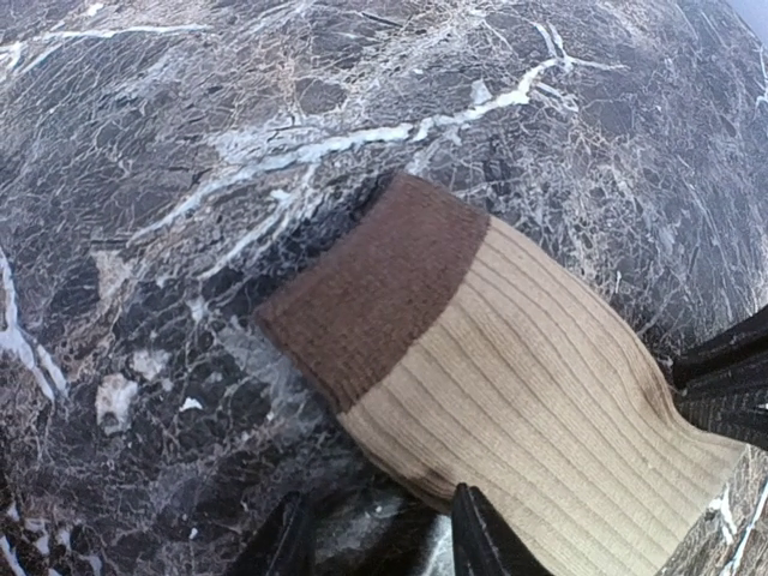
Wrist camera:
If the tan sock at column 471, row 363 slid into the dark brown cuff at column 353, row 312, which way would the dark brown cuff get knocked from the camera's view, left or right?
left
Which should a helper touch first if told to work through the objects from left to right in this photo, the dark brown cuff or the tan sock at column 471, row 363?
the dark brown cuff
